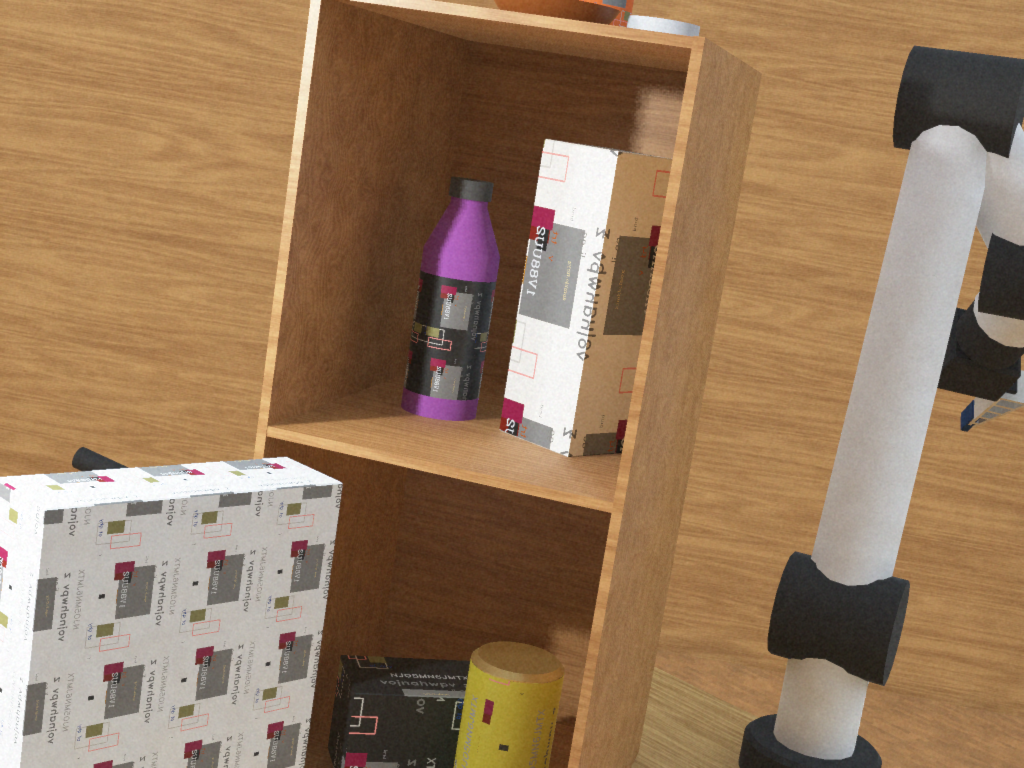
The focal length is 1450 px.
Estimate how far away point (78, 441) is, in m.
3.737
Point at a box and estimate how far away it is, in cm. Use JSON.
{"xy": [397, 712], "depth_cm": 103.4}
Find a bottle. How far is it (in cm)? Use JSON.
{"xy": [453, 308], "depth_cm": 100.3}
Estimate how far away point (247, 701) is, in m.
0.824
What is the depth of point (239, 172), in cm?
357.5
